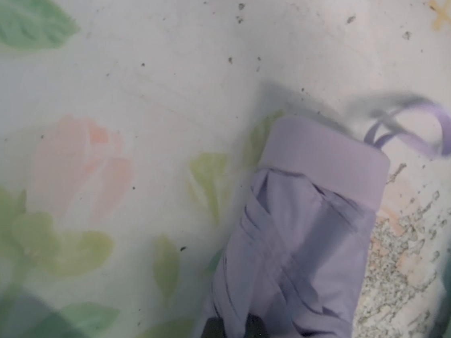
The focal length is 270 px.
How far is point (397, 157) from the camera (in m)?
0.144
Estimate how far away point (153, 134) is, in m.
0.115
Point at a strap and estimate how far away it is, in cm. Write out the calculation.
Pixel: (432, 151)
Opposite edges: (409, 146), (418, 100)
Apparent size = sqrt((418 - 409)^2 + (146 - 100)^2) = 47 px
Physical size ≈ 2.6 cm
Distance = focal length * physical size / apparent size = 270 * 2.6 / 47 = 14.9 cm
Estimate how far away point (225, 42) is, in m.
0.125
